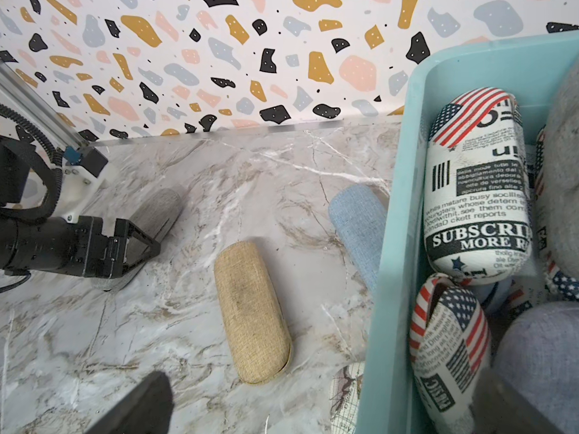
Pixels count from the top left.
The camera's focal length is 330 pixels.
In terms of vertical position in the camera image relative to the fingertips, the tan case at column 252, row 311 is further up.
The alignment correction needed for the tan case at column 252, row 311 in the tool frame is 3 in to the left and 6 in down.
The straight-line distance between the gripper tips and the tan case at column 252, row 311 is 10 in.
